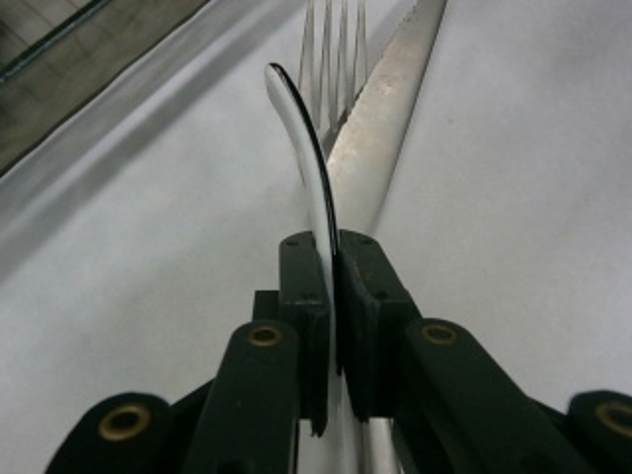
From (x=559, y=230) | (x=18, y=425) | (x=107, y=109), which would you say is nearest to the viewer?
(x=18, y=425)

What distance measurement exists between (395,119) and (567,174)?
0.067 metres

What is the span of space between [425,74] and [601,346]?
11.2cm

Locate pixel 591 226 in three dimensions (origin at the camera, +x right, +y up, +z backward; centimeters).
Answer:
(9.8, 0.4, -15.9)

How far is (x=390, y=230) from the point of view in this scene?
142 mm

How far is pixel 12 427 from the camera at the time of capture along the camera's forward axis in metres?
0.107

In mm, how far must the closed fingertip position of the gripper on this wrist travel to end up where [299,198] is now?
33

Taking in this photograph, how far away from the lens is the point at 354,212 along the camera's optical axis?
0.462 ft

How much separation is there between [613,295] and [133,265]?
160mm

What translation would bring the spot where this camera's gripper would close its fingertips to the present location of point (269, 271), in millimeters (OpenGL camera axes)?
(-17, -3, -17)

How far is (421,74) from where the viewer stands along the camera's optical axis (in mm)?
161

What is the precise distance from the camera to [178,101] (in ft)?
0.453

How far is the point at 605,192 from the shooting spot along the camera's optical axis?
0.164 meters

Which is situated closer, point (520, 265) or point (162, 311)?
point (162, 311)

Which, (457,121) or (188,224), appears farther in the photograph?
(457,121)

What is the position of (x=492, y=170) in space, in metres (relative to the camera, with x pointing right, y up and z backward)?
(0.063, 0.024, -0.156)

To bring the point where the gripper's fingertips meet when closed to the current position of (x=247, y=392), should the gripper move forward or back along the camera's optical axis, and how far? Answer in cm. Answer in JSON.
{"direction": "back", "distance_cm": 5.8}

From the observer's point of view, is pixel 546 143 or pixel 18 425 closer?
pixel 18 425

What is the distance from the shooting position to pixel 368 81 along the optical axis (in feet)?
0.508

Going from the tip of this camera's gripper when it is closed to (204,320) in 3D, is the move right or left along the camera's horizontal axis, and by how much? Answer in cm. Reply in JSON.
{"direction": "left", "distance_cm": 3.5}

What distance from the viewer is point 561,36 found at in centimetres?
17.9

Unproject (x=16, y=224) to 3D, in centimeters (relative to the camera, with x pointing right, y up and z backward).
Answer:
(-8.7, 0.4, -11.9)

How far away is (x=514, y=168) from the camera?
0.520 ft

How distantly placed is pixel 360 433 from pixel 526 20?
171 millimetres

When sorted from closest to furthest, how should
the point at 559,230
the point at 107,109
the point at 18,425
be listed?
the point at 18,425 < the point at 107,109 < the point at 559,230

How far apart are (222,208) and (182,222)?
13 mm

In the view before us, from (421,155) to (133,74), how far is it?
10.1 centimetres
